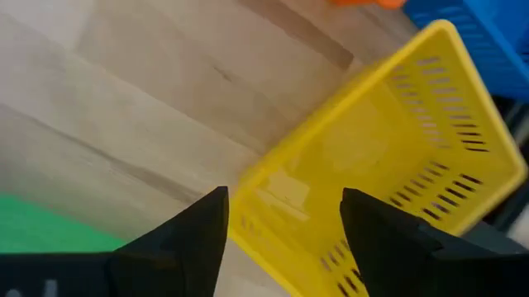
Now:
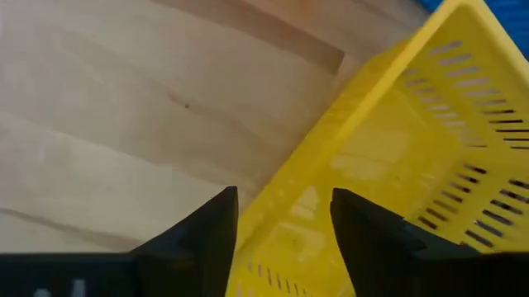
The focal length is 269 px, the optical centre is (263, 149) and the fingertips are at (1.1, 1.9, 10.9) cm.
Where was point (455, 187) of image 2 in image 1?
[421, 177]
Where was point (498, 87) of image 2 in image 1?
[462, 97]
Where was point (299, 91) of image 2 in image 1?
[314, 80]
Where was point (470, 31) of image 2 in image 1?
[446, 49]
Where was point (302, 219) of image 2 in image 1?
[289, 184]
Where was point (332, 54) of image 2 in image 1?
[345, 55]
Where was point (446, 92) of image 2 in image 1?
[428, 97]
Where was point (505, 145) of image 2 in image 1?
[464, 147]
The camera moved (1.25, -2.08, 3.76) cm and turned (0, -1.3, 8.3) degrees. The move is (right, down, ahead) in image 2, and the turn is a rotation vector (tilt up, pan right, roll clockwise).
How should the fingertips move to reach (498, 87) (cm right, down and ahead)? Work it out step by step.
Same point in image 1: (462, 97)
Lens distortion: small
Corrected for the turn = (462, 97) rotated by (0, 1.3, -8.3) degrees = (462, 67)
Parallax in x = 462 − 498 = -36 px
Pixels from centre = 462 − 263 = 199 px
Depth = (focal length × move right − pixels from centre × move ahead) ÷ parallax = (269 × 1.25 − 199 × 3.76) ÷ (-36) = (336.25 − 748.24) ÷ (-36) = -411.99 ÷ (-36) = 11.4 cm
Right of the camera ≈ 10.1 cm
Down from the camera ≈ -2.7 cm
From the fingertips = (right, down, depth) − fingertips = (10.1, -2.7, 11.4) − (1.1, 1.9, 10.9) = (9.0, -4.6, 0.5) cm
Between the fingers? no
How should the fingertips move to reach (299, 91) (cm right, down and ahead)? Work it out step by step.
Same point in image 1: (314, 80)
Lens distortion: small
Corrected for the turn = (314, 80) rotated by (0, 1.3, -8.3) degrees = (310, 73)
Parallax in y = 73 − 91 = -18 px
Pixels from centre = 73 − 149 = -76 px
Depth = (focal length × move down − pixels from centre × move ahead) ÷ parallax = (269 × (-2.08) − (-76) × 3.76) ÷ (-18) = (-559.52 − (-285.76)) ÷ (-18) = -273.76 ÷ (-18) = 15.2 cm
Right of the camera = (x − centre x) × depth ÷ focal length = (299 − 263) × 15.2 ÷ 269 = 2.0 cm
Down from the camera = (y − centre y) × depth ÷ focal length = (91 − 149) × 15.2 ÷ 269 = -3.3 cm
From the fingertips = (right, down, depth) − fingertips = (2.0, -3.3, 15.2) − (1.1, 1.9, 10.9) = (0.9, -5.2, 4.3) cm
Between the fingers? no
